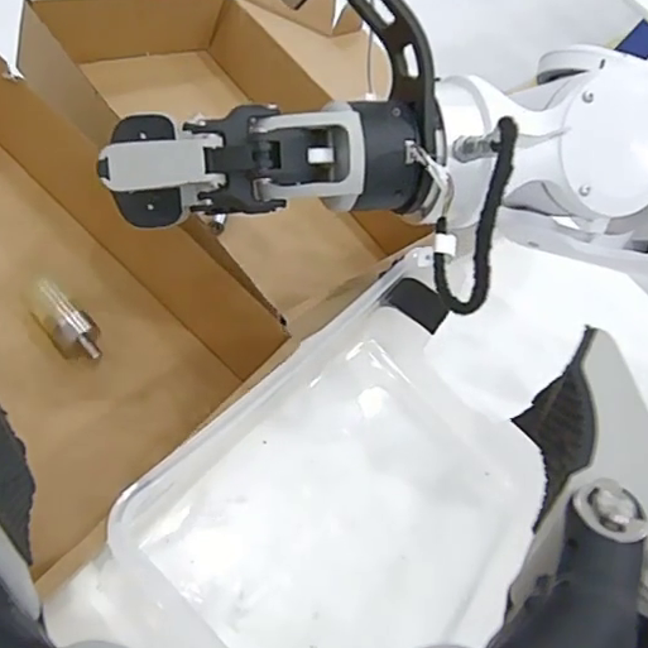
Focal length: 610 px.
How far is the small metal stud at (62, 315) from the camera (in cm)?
39.4
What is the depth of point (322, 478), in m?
0.39
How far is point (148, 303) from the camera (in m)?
0.41
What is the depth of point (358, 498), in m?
0.39
